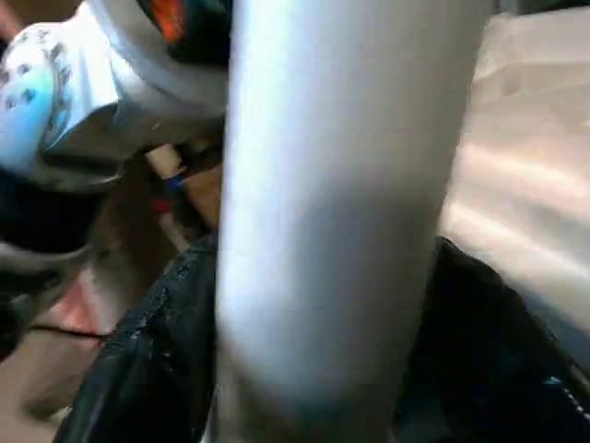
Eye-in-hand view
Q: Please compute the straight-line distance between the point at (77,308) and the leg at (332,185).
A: about 139.8 cm
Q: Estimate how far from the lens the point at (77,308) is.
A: about 121.1 cm
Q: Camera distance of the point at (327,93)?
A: about 5.4 cm
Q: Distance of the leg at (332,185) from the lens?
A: about 5.8 cm
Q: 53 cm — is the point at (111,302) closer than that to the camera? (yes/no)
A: no
